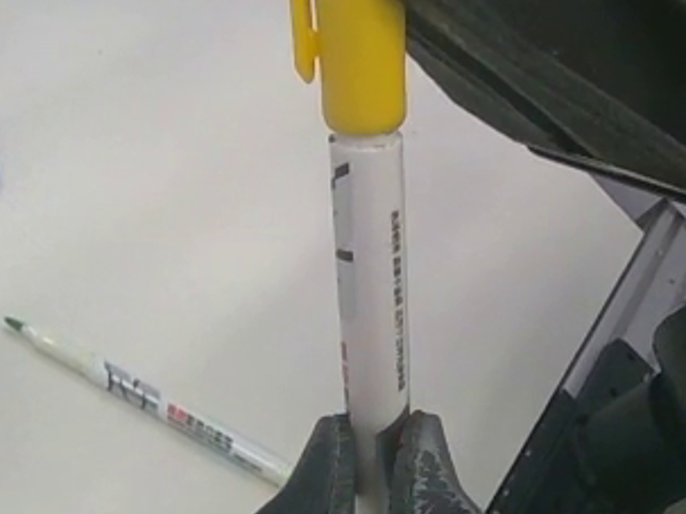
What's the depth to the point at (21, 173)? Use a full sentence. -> The point at (21, 173) appears at a camera distance of 39.4 cm.
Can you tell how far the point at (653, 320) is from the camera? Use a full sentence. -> From the viewpoint of this photo, the point at (653, 320) is 59.9 cm away.
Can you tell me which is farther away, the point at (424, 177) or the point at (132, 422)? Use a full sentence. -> Checking the point at (424, 177) against the point at (132, 422), the farther from the camera turns out to be the point at (424, 177).
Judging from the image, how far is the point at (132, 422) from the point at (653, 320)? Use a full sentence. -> From the point at (132, 422) to the point at (653, 320) it is 38.8 cm.
